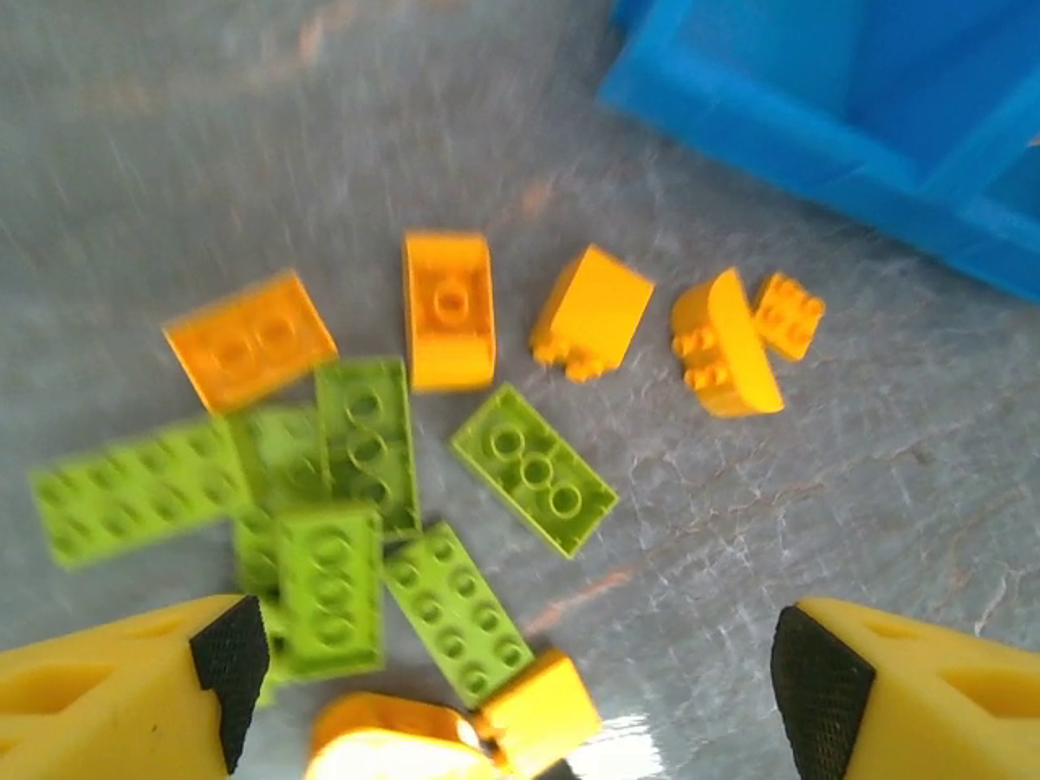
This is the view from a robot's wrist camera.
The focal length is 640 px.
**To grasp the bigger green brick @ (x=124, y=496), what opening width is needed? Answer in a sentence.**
Side to side, the width of the bigger green brick @ (x=124, y=496) is about 32 millimeters.

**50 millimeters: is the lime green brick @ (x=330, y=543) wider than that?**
No

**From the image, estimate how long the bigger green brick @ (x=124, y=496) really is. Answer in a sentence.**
In the real world, the longest dimension of the bigger green brick @ (x=124, y=496) is about 62 millimeters.

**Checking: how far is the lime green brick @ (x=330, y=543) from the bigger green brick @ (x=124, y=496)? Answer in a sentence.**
Measured point to point, the lime green brick @ (x=330, y=543) and the bigger green brick @ (x=124, y=496) are 66 millimeters apart.

